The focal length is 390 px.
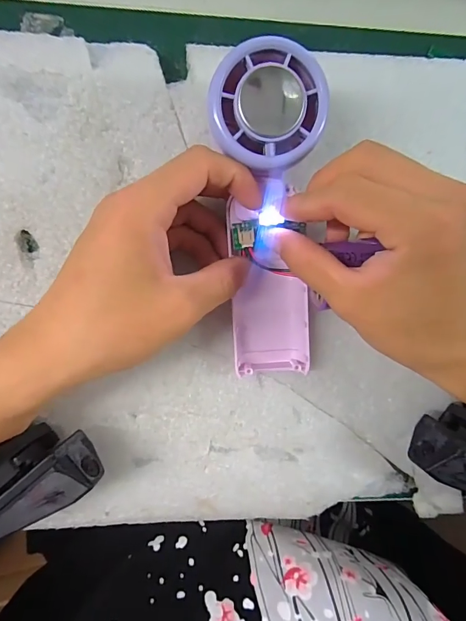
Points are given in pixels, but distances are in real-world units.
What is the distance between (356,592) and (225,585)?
0.235ft

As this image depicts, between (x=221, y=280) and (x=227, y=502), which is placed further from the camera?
(x=227, y=502)

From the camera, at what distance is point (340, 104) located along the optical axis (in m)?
0.233

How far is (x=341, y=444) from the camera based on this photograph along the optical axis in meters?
0.239

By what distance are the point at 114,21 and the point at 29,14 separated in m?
0.047

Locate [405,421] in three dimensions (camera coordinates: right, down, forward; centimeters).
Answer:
(11.0, 7.1, 24.6)

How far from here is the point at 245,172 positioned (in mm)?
182

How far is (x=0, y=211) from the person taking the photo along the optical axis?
0.710 ft

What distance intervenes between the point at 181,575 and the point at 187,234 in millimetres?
195

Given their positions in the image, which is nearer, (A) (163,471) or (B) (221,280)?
(B) (221,280)

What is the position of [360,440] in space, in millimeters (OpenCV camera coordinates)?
(80, 81, 242)

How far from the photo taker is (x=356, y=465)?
240mm

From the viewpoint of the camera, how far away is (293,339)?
22.8 cm

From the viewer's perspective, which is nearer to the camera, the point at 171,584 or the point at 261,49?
the point at 261,49

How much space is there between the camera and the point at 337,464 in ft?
0.786

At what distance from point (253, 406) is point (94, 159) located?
0.566ft

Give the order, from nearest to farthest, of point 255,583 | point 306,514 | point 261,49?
point 261,49 < point 255,583 < point 306,514

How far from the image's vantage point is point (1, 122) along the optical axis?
0.215m

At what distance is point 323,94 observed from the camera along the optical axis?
0.178 metres

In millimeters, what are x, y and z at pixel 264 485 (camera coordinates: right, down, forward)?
(19, 106, 234)

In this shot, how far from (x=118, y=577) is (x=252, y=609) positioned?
81 mm

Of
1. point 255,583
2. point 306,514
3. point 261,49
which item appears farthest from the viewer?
point 306,514

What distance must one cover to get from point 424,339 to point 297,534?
0.151 meters
